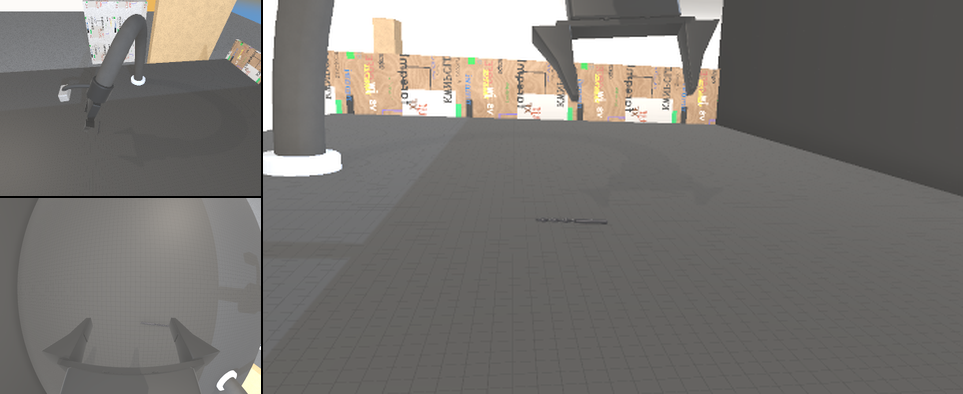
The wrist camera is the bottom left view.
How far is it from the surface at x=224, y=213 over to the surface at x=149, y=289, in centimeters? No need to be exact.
approx. 36 cm
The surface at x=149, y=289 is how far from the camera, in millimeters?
approx. 235 mm
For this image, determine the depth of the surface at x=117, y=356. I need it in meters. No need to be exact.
approx. 0.25 m
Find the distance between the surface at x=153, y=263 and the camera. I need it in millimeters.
approx. 231 mm
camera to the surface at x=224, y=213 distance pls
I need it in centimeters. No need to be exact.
approx. 20 cm
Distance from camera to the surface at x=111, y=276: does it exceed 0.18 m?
yep
